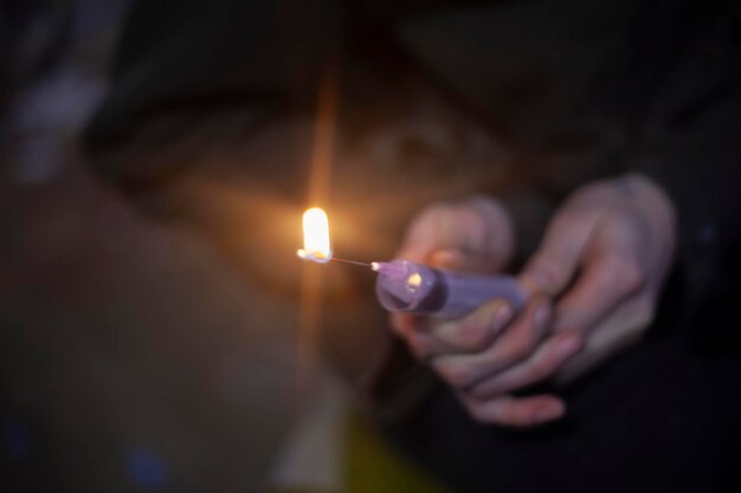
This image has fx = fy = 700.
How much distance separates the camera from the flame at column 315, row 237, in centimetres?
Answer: 31.3 centimetres.
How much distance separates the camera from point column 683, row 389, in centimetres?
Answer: 46.4 centimetres.
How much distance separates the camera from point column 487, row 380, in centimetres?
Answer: 44.7 centimetres.
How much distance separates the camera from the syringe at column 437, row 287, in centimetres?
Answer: 34.9 centimetres.
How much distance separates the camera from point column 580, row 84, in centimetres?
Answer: 51.7 centimetres.
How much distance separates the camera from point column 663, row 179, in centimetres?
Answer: 50.6 centimetres.
